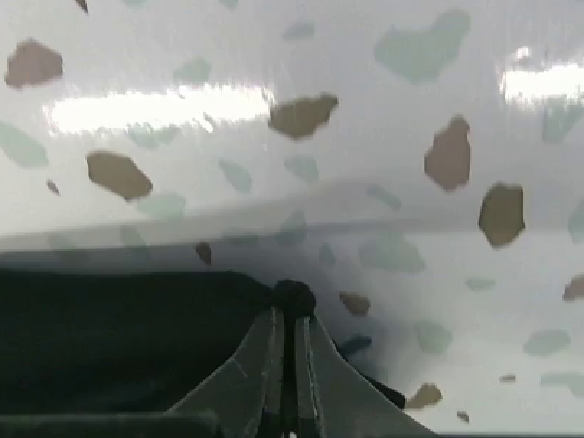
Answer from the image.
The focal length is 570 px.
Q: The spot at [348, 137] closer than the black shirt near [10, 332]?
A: Yes.
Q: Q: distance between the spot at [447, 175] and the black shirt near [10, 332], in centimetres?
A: 16 centimetres.
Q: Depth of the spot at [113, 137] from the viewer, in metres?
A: 0.17 metres.
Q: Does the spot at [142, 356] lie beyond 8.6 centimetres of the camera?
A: Yes.
